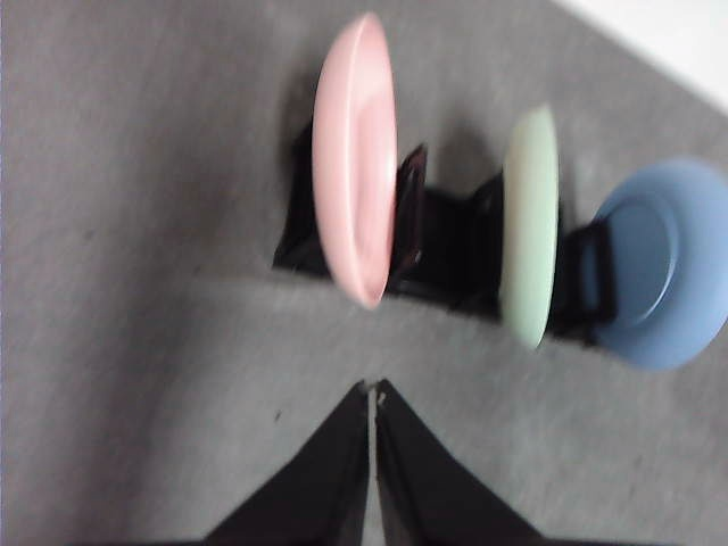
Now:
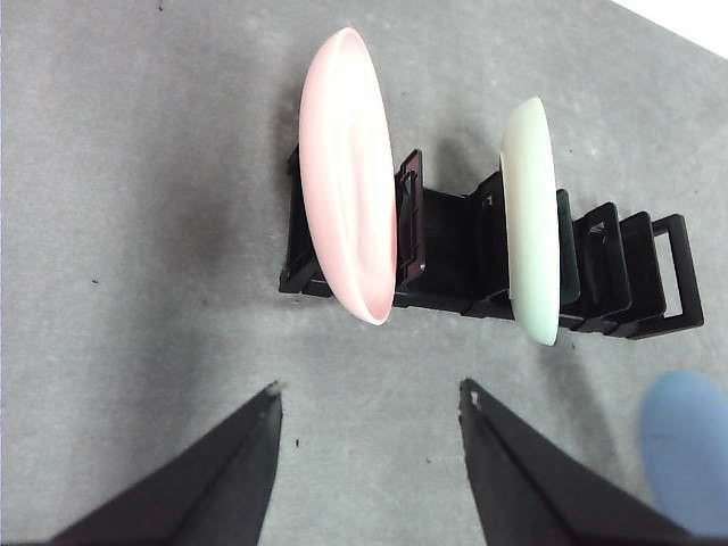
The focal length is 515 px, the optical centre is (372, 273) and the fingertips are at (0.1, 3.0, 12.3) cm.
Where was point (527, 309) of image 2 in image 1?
[516, 312]
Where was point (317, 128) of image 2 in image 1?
[333, 112]
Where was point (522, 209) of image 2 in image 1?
[522, 211]
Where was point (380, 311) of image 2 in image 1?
[373, 296]
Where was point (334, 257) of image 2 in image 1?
[337, 238]
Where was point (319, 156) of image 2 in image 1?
[332, 140]
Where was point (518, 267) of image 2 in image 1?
[512, 267]
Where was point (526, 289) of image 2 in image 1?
[517, 292]
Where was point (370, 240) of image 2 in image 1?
[369, 226]
